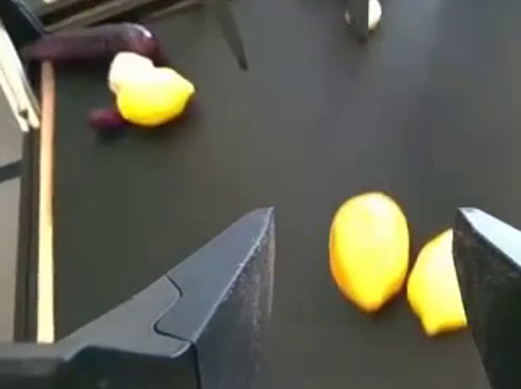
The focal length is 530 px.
Splitting the image down the middle, would the left piece hold more or less of the yellow lemon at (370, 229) than the right piece?
[a] more [b] less
=> b
For someone being photographed and looking back at this camera, is the yellow lemon on their right or left?
[a] right [b] left
=> b
